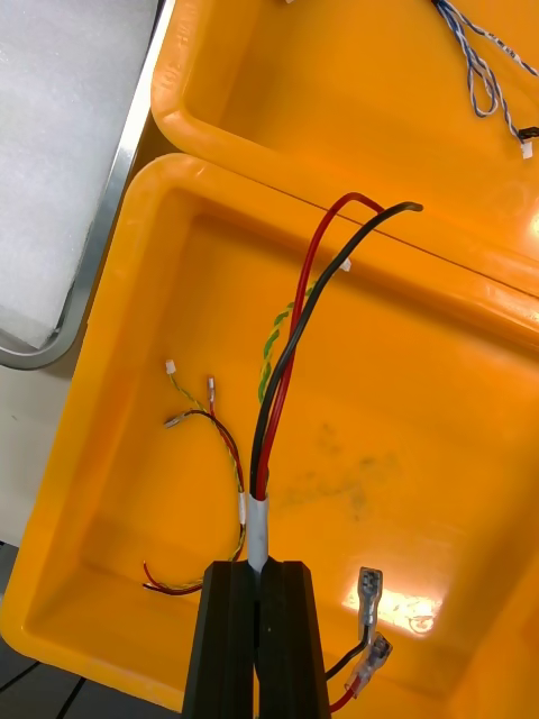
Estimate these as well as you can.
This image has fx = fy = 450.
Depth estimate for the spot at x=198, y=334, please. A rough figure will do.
28 cm
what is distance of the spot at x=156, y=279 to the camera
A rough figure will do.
25 cm
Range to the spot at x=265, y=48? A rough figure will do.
25 cm
